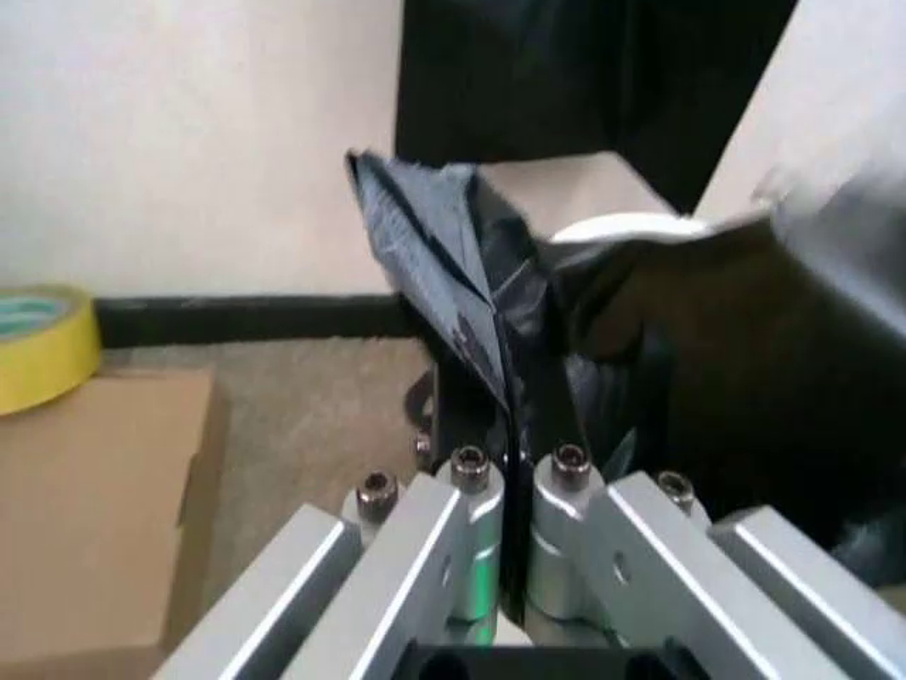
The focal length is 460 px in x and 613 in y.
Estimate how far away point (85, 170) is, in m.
0.395
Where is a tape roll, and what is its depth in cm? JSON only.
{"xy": [48, 325], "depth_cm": 39.2}
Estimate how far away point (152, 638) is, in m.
0.319
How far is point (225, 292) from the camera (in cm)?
49.4
